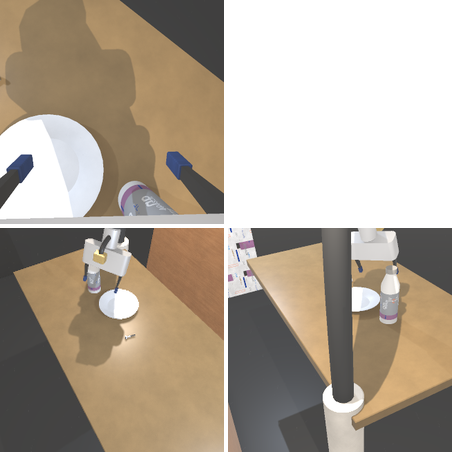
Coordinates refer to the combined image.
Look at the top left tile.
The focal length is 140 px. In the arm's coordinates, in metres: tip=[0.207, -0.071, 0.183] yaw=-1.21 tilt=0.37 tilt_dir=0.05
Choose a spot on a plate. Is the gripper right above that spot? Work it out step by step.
Plate: pixel (55, 170)
Spot straight below the gripper: (92, 146)
Gap right in the image ≈ -0.052 m
Gap up in the image ≈ -0.032 m
Image right, in the arm's axes = (cos(yaw), sin(yaw)) = (cos(-1.21), sin(-1.21)) = (0.353, -0.936)
Image up, in the arm's axes = (-sin(yaw), cos(yaw)) = (0.936, 0.353)
Move = gap right × image right + gap up × image up = -0.052 × (0.353, -0.936) + (-0.032) × (0.936, 0.353) = (-0.048, 0.037) m
New position = tip + move = (0.207, -0.071) + (-0.048, 0.037) = (0.159, -0.034) m
Distance to move = √((-0.048)² + 0.037²) = 0.061 m
Lined up (within 0.02 m)? 0.061 ≥ 0.02, so no
